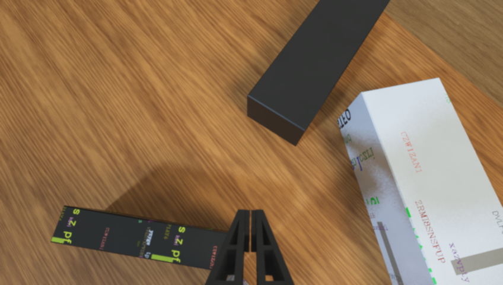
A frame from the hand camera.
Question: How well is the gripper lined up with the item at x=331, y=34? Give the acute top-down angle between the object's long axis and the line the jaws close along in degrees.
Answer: 57

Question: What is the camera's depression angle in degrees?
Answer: 72

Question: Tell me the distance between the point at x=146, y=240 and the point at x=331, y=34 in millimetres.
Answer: 214

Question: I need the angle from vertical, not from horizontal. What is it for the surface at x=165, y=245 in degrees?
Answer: 90

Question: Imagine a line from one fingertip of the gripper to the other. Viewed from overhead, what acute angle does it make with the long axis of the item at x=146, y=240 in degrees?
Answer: 9

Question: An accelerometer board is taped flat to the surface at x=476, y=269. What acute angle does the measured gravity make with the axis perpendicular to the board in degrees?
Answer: 0

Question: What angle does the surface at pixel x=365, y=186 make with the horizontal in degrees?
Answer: 90

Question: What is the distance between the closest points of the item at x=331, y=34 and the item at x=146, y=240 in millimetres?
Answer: 88

